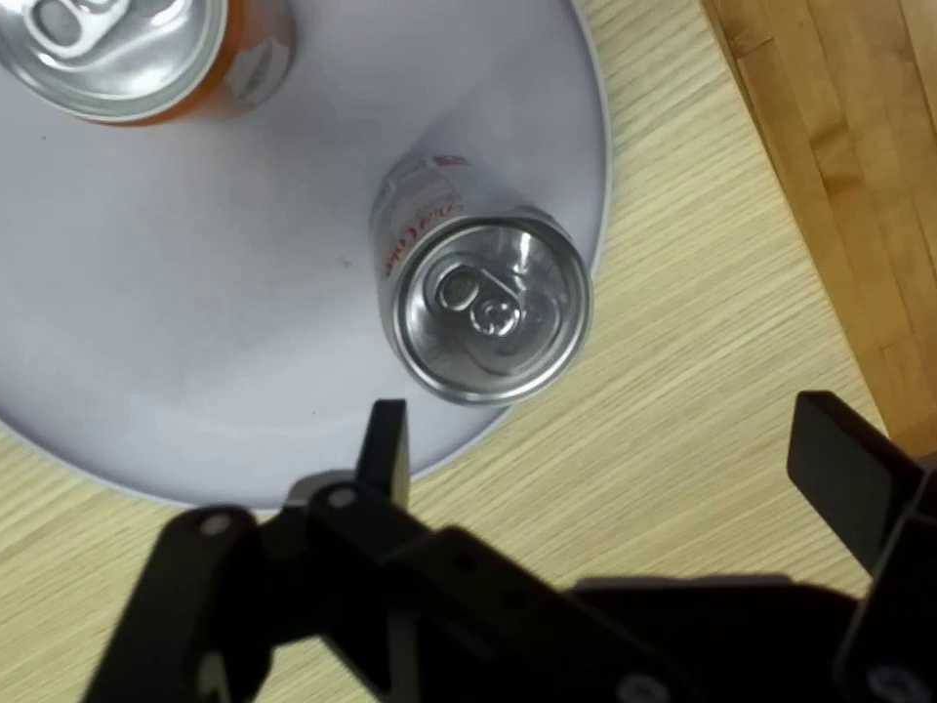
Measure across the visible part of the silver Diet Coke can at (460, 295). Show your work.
Physical size ~ 5.2 cm
Edge pixels: (408, 369), (527, 202)
Size in pixels = sqrt((527 - 408)**2 + (369 - 202)**2) = 205 px
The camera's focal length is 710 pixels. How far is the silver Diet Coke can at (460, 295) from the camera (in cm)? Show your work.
Depth = focal length * physical size / size in pixels = 710 * 5.2 / 205 = 18.0 cm
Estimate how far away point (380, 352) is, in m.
0.29
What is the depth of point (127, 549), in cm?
31.6
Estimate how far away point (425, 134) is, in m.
0.27
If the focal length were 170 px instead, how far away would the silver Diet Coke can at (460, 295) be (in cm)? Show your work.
Depth = focal length * physical size / size in pixels = 170 * 5.2 / 205 = 4.3 cm
